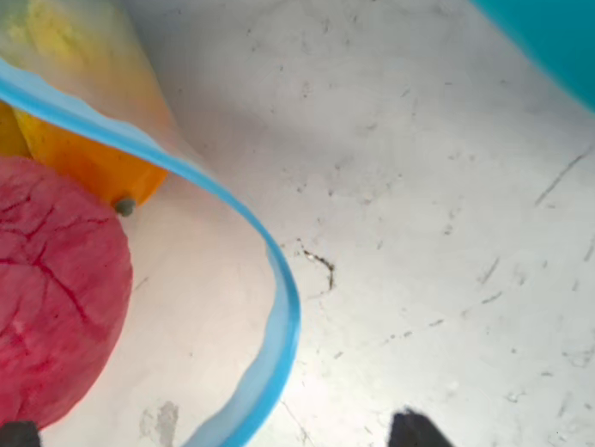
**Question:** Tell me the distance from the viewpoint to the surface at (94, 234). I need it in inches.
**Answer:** ~5.9in

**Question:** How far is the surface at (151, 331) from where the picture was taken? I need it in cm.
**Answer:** ~23.6cm

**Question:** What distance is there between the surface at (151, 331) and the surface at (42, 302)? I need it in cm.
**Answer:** ~10.5cm

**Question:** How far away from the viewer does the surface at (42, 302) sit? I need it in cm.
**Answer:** ~13.4cm

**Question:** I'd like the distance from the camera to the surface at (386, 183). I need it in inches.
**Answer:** ~7.5in

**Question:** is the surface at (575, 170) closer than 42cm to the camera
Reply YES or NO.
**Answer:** YES

